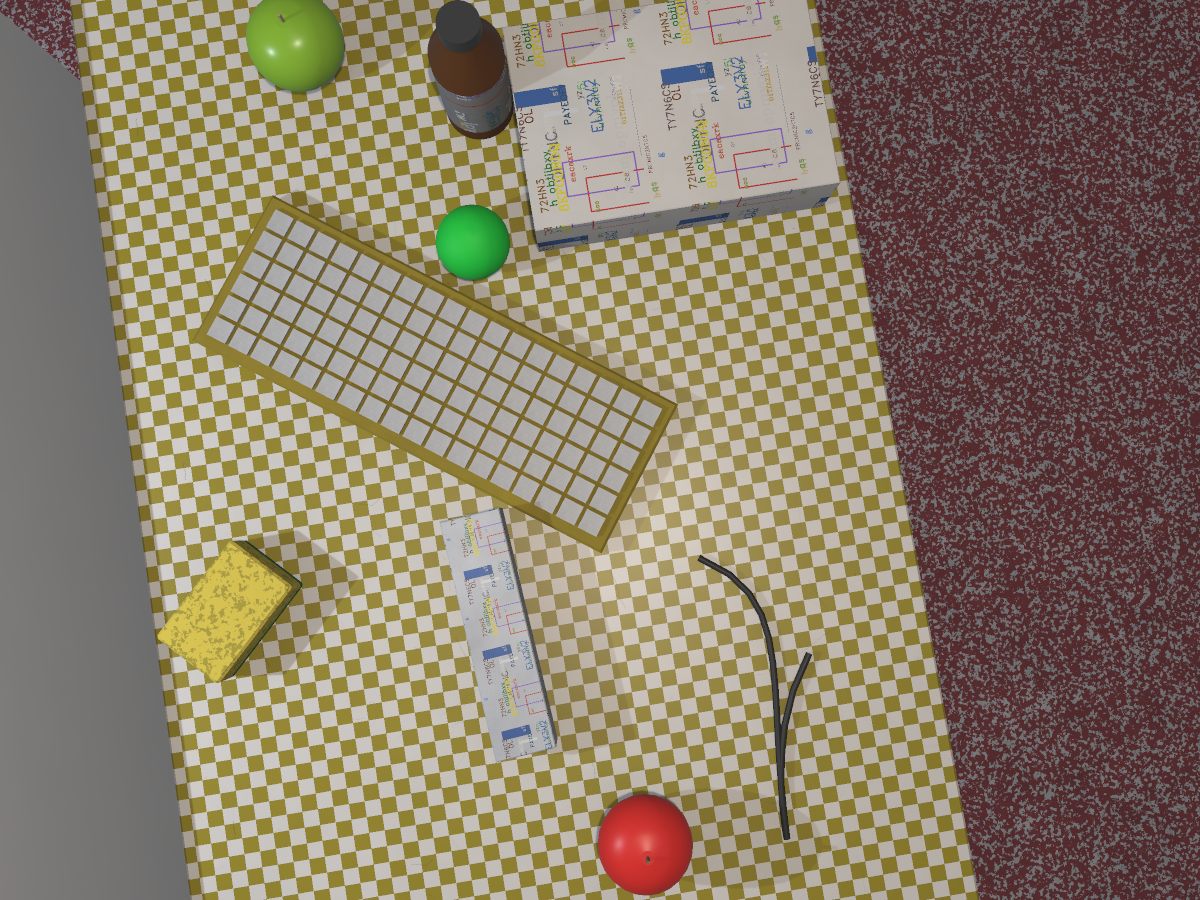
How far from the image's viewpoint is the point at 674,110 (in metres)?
0.774

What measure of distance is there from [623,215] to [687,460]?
0.640ft

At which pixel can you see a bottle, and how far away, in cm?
[470, 71], 72.3 cm

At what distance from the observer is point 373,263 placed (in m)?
0.809

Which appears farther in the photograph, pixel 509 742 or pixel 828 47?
pixel 828 47

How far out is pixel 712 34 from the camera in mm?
778

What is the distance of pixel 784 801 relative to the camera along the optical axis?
797 mm

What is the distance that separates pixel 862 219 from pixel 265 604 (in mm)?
1293

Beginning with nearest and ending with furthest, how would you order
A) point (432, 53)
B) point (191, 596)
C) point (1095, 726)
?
point (432, 53) < point (191, 596) < point (1095, 726)

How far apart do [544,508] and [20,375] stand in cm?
51.5

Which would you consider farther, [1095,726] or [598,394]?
[1095,726]

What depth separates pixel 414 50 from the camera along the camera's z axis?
0.838m

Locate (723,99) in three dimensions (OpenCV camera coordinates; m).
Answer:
(0.092, -0.261, 0.775)

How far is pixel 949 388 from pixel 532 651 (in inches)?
46.17

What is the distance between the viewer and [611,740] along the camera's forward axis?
804mm

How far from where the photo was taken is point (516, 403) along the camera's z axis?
2.635 ft

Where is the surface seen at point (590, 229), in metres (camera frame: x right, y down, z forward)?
(-0.007, -0.167, 0.788)

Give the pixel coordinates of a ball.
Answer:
(472, 242)

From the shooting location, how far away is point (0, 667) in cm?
83.7
